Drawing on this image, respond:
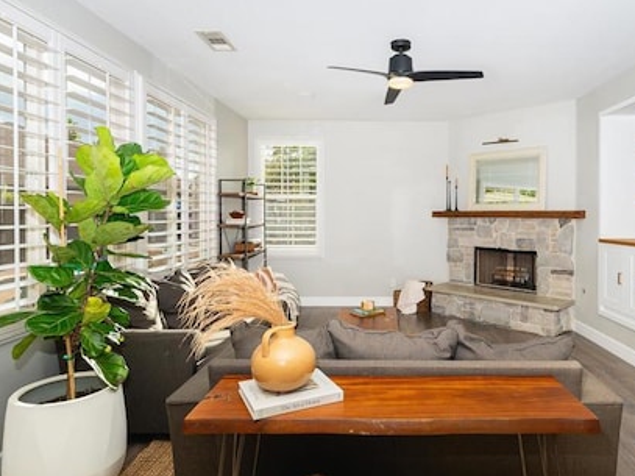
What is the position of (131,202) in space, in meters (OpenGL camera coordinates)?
(-0.85, 0.18, -2.23)

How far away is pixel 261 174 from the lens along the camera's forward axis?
626cm

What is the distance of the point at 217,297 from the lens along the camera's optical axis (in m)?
1.55

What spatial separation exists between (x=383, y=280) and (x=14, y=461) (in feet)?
15.0

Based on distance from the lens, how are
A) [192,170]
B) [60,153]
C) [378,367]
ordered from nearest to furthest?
[378,367]
[60,153]
[192,170]

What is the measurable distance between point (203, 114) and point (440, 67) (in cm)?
254

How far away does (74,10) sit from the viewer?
2.86 meters

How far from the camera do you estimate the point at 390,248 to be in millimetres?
6039

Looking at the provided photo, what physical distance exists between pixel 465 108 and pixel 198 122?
306cm

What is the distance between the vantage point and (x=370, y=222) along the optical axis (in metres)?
6.06

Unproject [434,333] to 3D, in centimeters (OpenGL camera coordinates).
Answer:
(52, -41, -187)

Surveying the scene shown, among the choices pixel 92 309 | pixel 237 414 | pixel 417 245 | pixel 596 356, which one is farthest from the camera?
pixel 417 245

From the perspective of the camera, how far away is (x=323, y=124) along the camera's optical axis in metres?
6.04

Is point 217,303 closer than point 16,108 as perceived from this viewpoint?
Yes

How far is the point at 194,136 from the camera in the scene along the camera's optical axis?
464cm

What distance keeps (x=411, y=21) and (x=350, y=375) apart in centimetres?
228

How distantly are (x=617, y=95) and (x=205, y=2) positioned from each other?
356 centimetres

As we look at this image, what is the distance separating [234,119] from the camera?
572 cm

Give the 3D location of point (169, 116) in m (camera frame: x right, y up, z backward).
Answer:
(-1.28, 1.10, -4.09)

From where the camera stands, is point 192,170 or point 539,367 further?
point 192,170

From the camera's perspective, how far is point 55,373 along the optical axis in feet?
9.60

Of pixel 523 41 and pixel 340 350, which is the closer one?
pixel 340 350

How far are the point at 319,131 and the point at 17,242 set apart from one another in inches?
166
